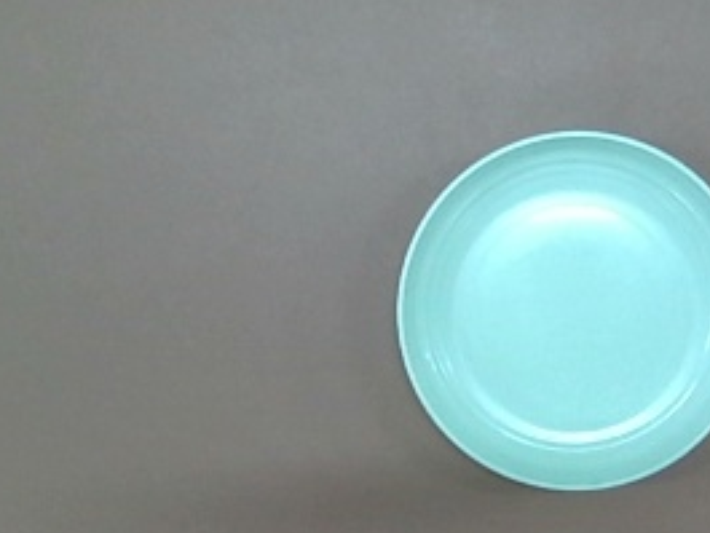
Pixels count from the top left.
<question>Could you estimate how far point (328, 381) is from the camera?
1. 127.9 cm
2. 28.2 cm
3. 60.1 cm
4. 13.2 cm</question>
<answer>3</answer>
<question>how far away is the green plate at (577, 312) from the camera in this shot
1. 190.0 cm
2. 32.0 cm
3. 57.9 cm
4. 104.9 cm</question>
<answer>3</answer>
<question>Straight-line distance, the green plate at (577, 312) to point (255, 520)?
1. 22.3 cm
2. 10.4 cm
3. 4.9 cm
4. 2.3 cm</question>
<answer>1</answer>
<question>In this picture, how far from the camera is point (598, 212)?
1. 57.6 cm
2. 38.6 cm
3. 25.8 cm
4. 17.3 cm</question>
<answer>1</answer>
